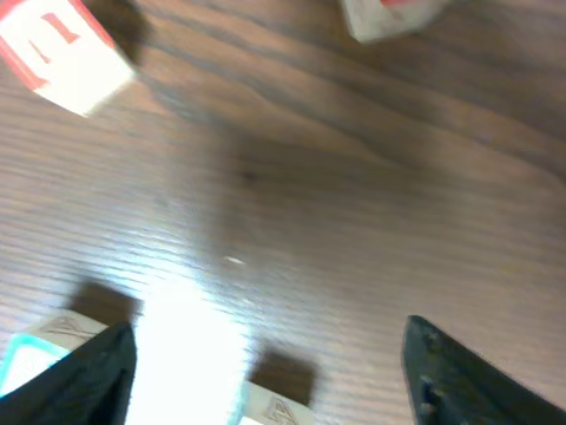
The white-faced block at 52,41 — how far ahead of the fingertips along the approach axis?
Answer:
6.6 centimeters.
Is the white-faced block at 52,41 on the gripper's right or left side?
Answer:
Left.
